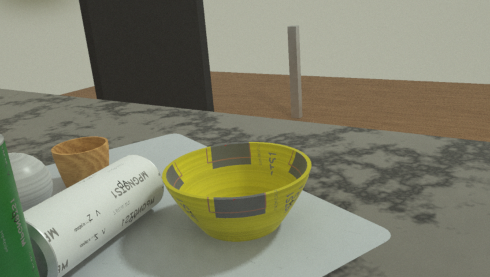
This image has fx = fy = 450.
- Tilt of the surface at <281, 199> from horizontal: 67°
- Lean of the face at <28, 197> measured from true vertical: 1°
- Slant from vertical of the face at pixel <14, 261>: 0°
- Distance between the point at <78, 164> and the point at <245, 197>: 22 cm
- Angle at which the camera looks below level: 18°
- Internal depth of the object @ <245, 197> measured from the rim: 5 cm
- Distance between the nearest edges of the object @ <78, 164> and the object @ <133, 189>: 5 cm
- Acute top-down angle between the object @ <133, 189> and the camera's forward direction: 26°
